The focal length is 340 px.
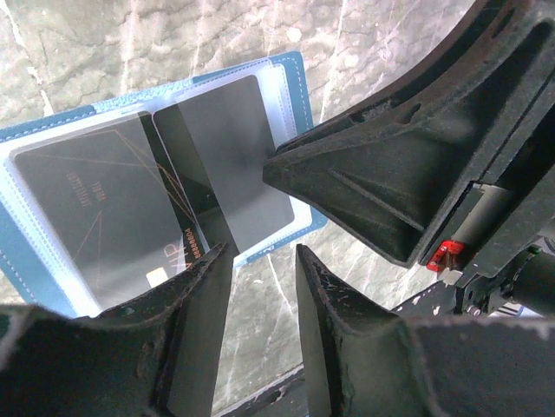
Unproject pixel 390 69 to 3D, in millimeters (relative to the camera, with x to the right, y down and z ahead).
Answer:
(70, -87, 208)

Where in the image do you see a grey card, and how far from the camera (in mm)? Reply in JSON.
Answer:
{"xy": [230, 148], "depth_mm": 172}

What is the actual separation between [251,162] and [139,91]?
63 mm

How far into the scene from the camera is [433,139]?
114 mm

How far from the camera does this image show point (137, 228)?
0.512 ft

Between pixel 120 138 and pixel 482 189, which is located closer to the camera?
pixel 482 189

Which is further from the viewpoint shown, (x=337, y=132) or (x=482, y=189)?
(x=337, y=132)

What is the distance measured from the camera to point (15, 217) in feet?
0.455

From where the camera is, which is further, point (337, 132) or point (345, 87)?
point (345, 87)

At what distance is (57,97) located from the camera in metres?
0.134

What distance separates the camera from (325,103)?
0.194m

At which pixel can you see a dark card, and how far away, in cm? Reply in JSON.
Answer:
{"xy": [78, 208], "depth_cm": 14.7}

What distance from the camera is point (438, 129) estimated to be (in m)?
0.107

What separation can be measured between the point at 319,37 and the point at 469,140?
0.356ft

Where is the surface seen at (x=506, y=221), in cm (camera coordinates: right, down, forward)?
(7.3, 0.4, 10.7)

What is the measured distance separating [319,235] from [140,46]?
0.147 meters

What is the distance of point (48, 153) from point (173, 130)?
0.052m

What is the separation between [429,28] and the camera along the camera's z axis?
0.696 feet

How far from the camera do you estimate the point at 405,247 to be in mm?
144
